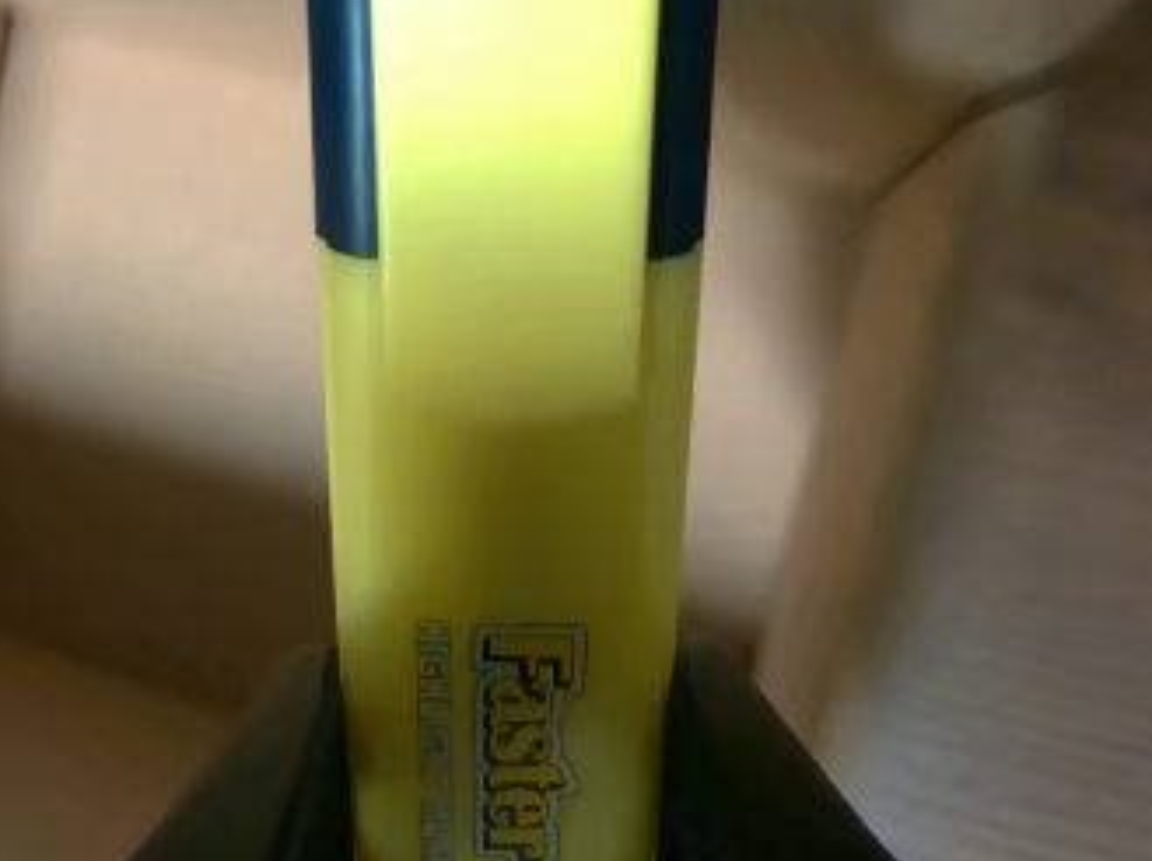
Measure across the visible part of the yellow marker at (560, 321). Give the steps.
True span ≈ 2.4 cm
Endpoints: (327, 321), (695, 321)
Span in pixels = 695 - 327 = 368 px
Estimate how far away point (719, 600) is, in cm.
19.9
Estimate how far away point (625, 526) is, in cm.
7.4
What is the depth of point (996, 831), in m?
0.20
